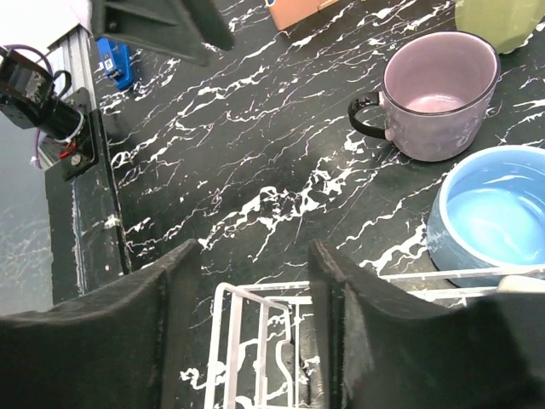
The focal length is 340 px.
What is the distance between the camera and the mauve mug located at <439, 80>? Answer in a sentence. It's 32.2 centimetres away.
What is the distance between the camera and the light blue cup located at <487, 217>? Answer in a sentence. It's 29.5 centimetres away.
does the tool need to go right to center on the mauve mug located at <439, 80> yes
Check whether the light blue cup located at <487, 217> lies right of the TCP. yes
